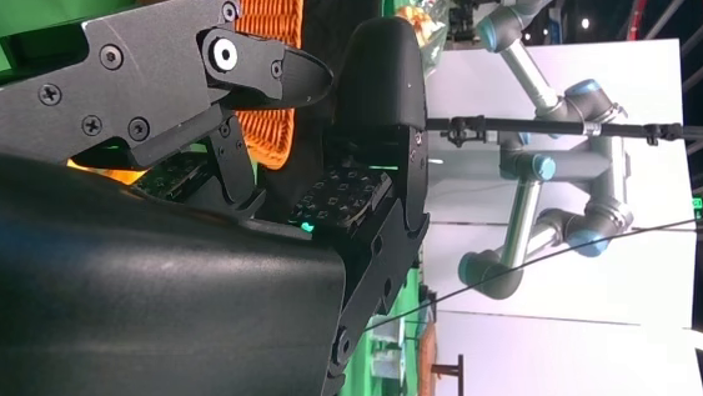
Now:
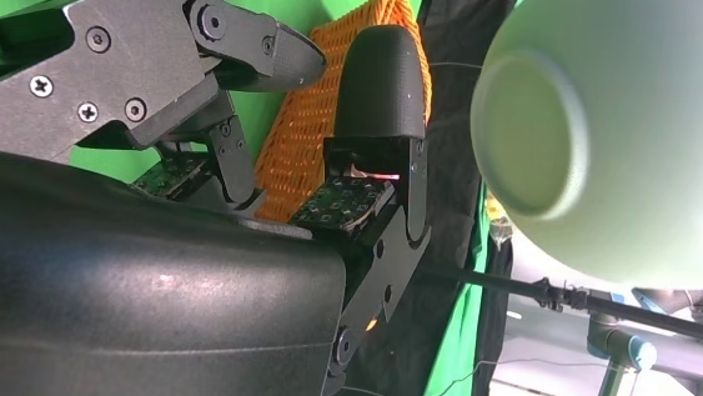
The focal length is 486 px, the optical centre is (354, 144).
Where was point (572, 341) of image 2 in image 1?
[487, 173]
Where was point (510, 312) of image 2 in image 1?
[432, 159]
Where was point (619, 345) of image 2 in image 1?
[525, 164]
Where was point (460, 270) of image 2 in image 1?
hidden
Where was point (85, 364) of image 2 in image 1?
on the gripper
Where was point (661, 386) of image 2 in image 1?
[562, 193]
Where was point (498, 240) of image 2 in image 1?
hidden
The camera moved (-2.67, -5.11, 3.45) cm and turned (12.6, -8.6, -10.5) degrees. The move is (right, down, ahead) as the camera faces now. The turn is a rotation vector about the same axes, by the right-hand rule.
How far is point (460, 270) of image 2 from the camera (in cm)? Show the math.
In image 1: hidden, so can't triangulate
Estimated depth ~ 87.0 cm
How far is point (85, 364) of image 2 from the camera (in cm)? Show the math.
In image 1: it moves with the camera, so can't triangulate
Estimated depth ~ 6.4 cm
